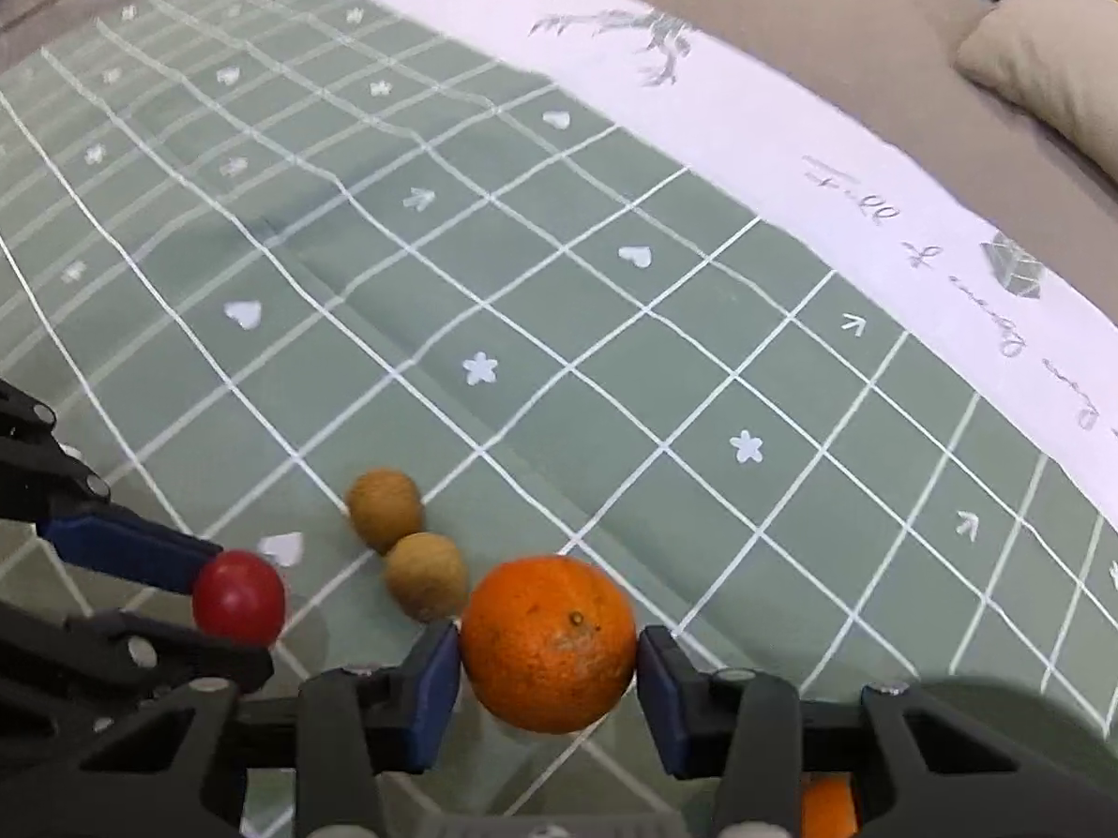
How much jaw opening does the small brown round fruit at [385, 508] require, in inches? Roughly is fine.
1 in.
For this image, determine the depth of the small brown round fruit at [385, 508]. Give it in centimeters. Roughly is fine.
22 cm.
